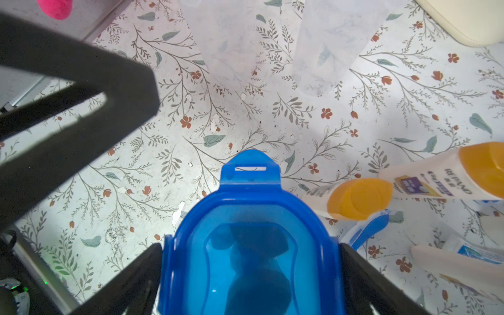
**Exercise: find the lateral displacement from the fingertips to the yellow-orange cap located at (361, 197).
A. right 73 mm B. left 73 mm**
A.

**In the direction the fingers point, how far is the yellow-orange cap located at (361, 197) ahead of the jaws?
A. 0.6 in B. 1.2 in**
B.

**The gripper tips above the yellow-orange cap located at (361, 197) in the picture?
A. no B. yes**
A.

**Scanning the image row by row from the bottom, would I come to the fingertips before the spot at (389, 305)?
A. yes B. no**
B.

